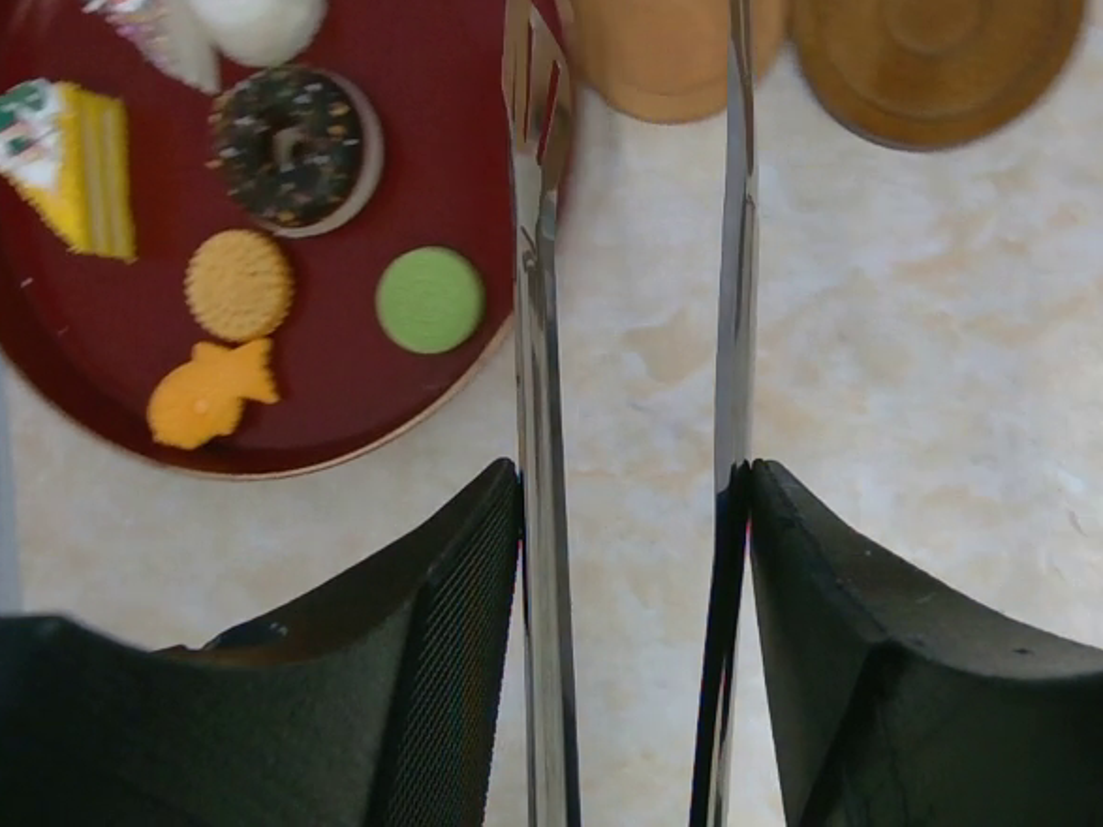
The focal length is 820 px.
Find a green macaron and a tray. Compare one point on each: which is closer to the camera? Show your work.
Green macaron: pixel (431, 286), depth ≈ 34.1 cm
Tray: pixel (87, 320), depth ≈ 37.9 cm
Depths: 34.1 < 37.9
Closer to the camera: green macaron
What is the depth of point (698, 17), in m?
0.325
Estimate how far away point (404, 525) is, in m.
0.360
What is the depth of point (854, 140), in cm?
32.3
